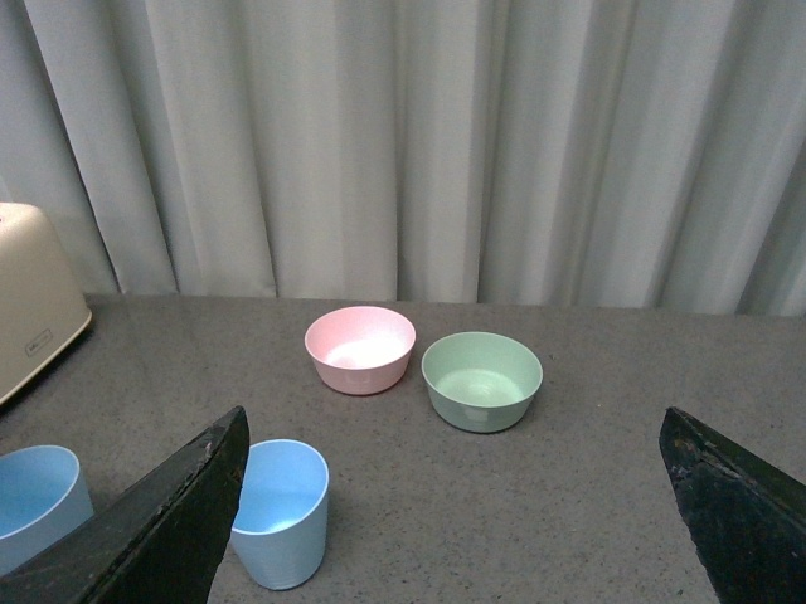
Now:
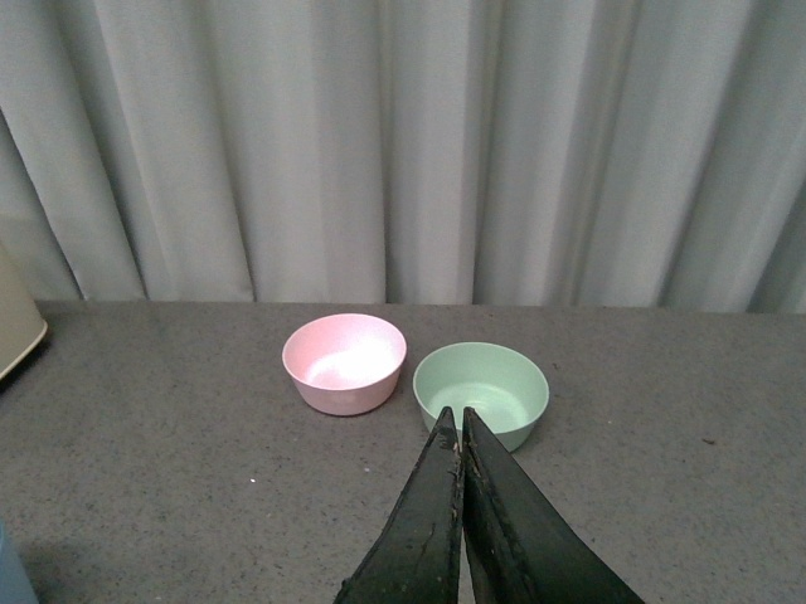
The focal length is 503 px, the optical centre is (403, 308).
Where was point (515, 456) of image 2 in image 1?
[512, 431]
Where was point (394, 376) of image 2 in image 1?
[405, 360]
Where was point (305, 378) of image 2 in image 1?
[325, 359]
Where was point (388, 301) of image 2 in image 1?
[399, 298]
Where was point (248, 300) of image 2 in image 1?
[271, 295]
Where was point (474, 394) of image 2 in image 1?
[476, 379]
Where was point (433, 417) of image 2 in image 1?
[440, 394]
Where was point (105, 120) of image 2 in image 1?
[150, 130]
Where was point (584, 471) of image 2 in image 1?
[574, 445]
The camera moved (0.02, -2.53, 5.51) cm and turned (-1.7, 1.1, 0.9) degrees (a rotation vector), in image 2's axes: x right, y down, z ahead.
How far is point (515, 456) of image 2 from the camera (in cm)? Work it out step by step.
In image 1: (512, 431)
Lens distortion: small
With the camera's turn undone = (512, 431) rotated by (1.7, -1.1, -0.9) degrees = (503, 413)
Parallax in y = 413 - 456 = -43 px
Pixels from centre = 413 - 308 = 105 px
Depth = (focal length · move down - pixels from centre · move ahead) / parallax = (503 · (-2.53) - 105 · 5.51) / (-43) = (-1272.59 - 578.55) / (-43) = -1851.14 / (-43) = 43.0 cm
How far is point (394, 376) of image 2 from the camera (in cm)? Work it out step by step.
In image 1: (405, 360)
Lens distortion: small
With the camera's turn undone = (405, 360) rotated by (1.7, -1.1, -0.9) degrees = (396, 345)
Parallax in y = 345 - 376 = -31 px
Pixels from centre = 345 - 308 = 37 px
Depth = (focal length · move down - pixels from centre · move ahead) / parallax = (503 · (-2.53) - 37 · 5.51) / (-31) = (-1272.59 - 203.87) / (-31) = -1476.46 / (-31) = 47.6 cm
